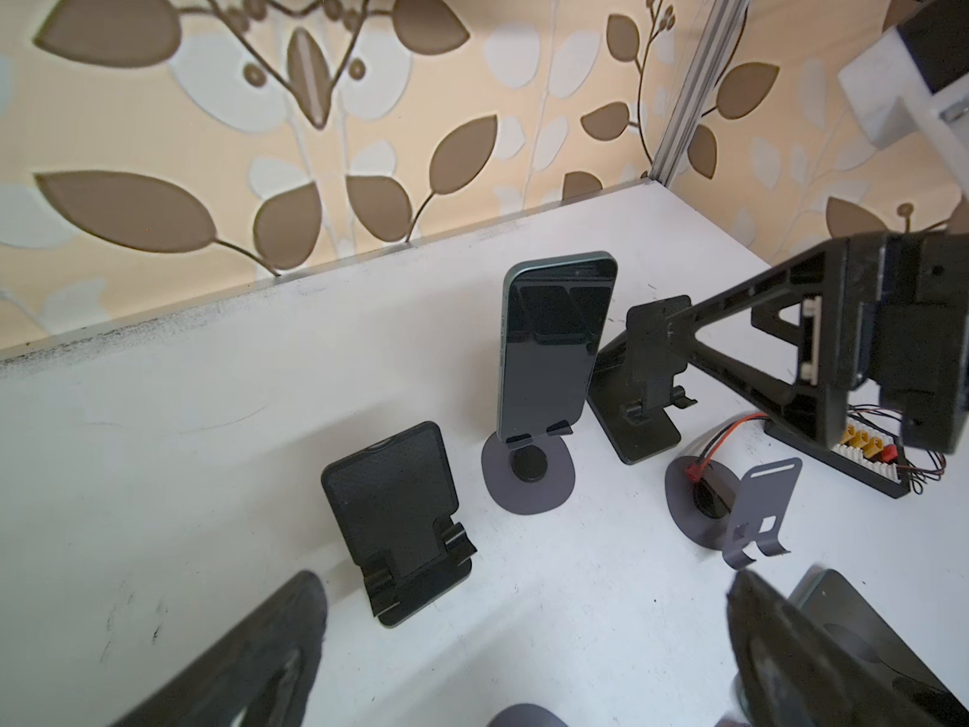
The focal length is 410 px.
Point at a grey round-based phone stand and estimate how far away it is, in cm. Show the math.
Location: (527, 475)
Opposite edges: (483, 473), (575, 476)
Span in the image = sqrt((575 - 483)**2 + (476 - 473)**2) = 92 px
Actual span ~ 8.2 cm
Distance = focal length * actual span / span in the image = 410 * 8.2 / 92 = 36.5 cm
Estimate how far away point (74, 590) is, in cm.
26.1
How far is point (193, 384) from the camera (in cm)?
35.9
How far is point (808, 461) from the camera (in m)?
0.419
